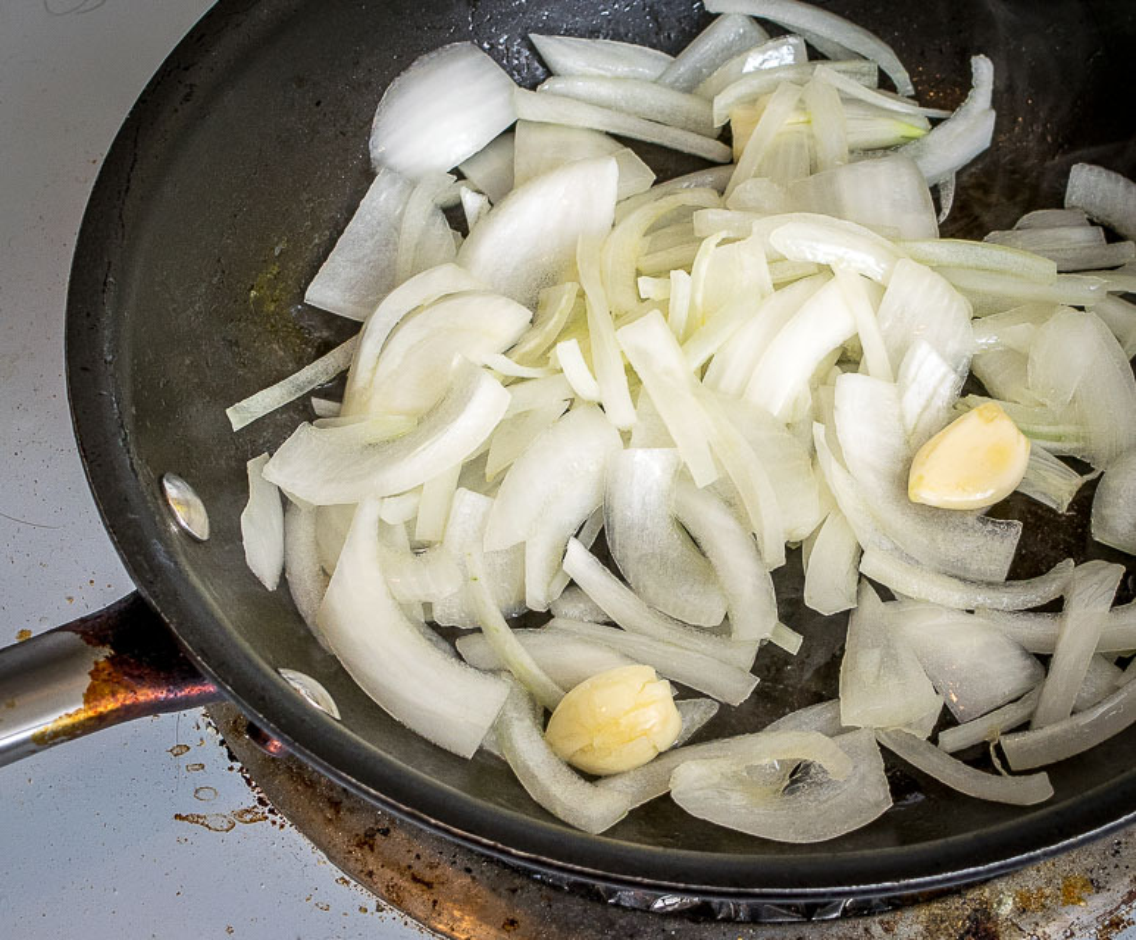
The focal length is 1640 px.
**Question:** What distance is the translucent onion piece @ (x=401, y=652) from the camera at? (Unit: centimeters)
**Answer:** 31.9

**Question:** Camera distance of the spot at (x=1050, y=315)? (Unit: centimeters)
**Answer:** 35.8

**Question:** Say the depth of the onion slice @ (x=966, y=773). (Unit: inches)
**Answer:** 12.6

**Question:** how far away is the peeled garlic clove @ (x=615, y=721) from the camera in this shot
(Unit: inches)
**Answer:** 12.3

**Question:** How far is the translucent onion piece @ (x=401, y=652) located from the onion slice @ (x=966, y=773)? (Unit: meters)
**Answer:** 0.113

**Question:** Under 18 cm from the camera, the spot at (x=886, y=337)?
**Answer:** no

